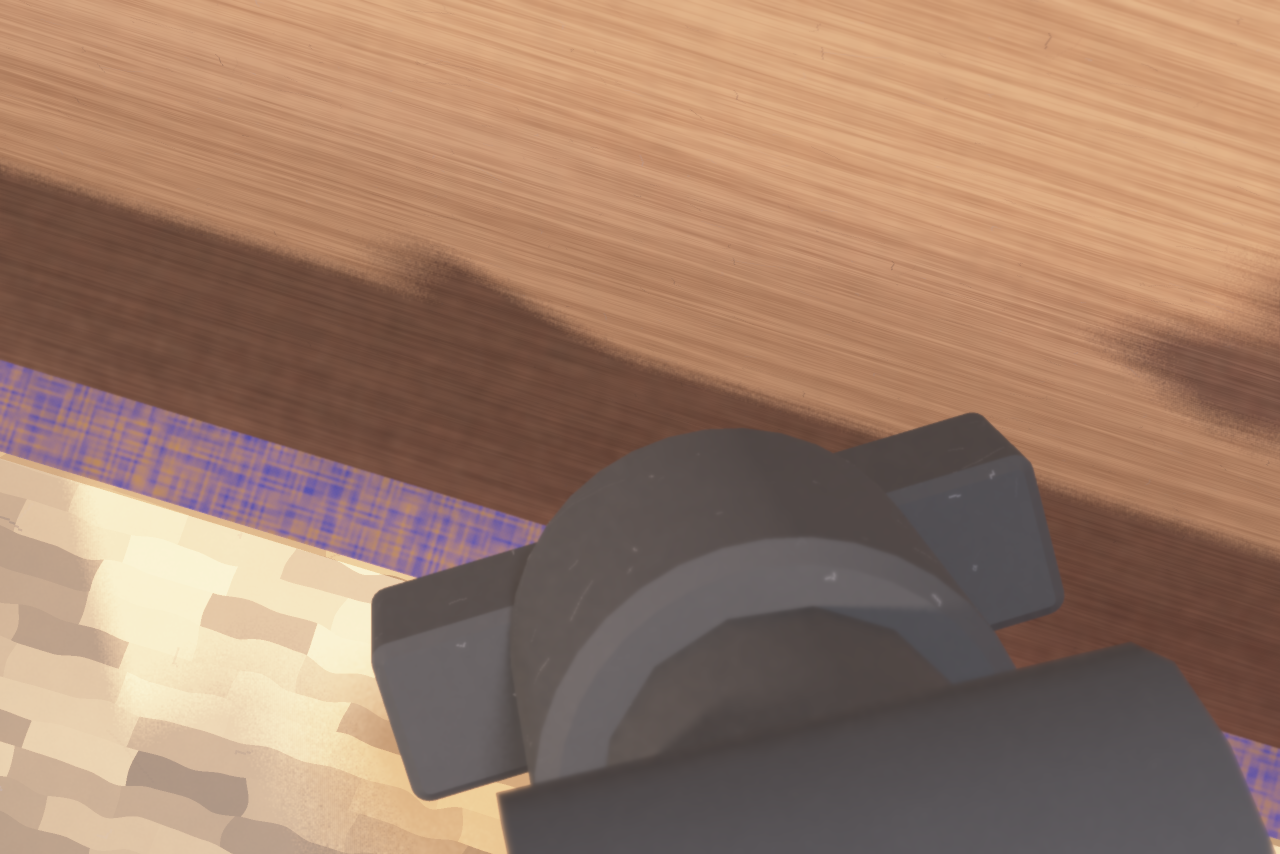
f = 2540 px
Range to the spot at [888, 778]?
1. 520 mm
2. 266 mm
2
What's the distance to the spot at [614, 248] from the camera position?
1. 471 mm
2. 780 mm
2
The spot at [390, 744] closer than 280 mm to the lens?
1. No
2. Yes
1
Which one is less deep in the scene, the spot at [306, 480] or the spot at [931, 130]?
1. the spot at [306, 480]
2. the spot at [931, 130]
2
The spot at [560, 673] is how far from the camera?
1. 350 mm
2. 178 mm
3. 91 mm
4. 687 mm
1
What's the 3D distance the spot at [931, 130] to the spot at [435, 428]?
1. 2541 mm
2. 644 mm
3. 1279 mm
4. 5048 mm
2
Could you estimate how far the spot at [435, 428] is from the camera?
1. 3494 mm
2. 5942 mm
3. 1208 mm
4. 2055 mm
3
